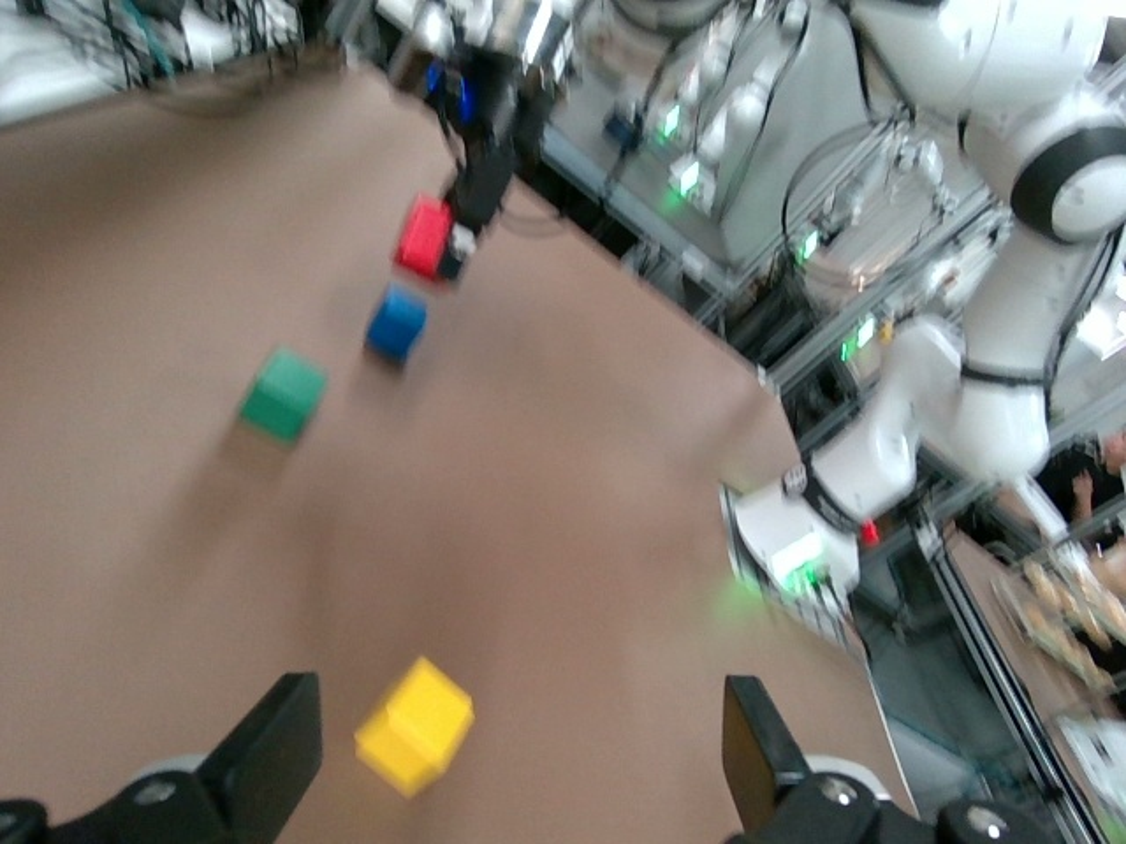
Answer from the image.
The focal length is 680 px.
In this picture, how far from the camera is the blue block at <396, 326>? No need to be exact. About 74 cm.
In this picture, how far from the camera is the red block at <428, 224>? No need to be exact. About 58 cm.
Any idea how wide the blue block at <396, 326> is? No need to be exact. My estimate is 5 cm.
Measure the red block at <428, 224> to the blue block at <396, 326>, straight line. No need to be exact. Roughly 18 cm in a straight line.
